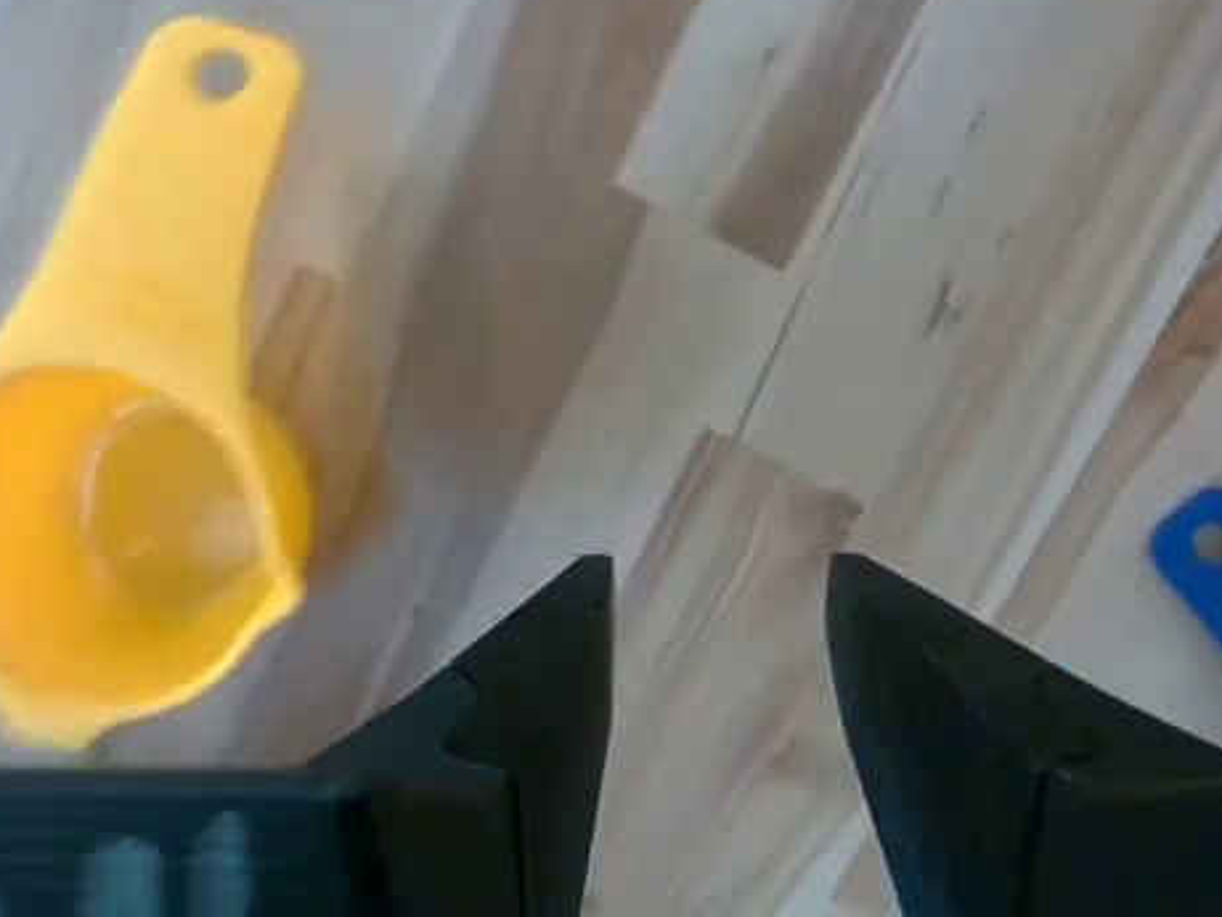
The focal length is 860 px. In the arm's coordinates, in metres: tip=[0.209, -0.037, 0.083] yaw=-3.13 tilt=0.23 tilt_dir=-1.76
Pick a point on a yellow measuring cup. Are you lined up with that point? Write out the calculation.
Yellow measuring cup: pixel (102, 491)
Going straight down, the gripper lands at: (677, 478)
Error right in the picture ≈ -0.133 m
Error up in the picture ≈ -0.001 m
Picture right, in the arm's axes = (cos(yaw), sin(yaw)) = (cos(-3.13), sin(-3.13)) = (-1.000, -0.012)
Picture up, in the arm's axes = (-sin(yaw), cos(yaw)) = (0.012, -1.000)
Move = error right · picture right + error up · picture up = -0.133 · (-1.000, -0.012) + (-0.001) · (0.012, -1.000) = (0.133, 0.003) m
Target = tip + move = (0.209, -0.037) + (0.133, 0.003) = (0.342, -0.034) m
Distance to move = √(0.133² + 0.003²) = 0.133 m
Lined up (within 0.02 m)? 0.133 ≥ 0.02, so no
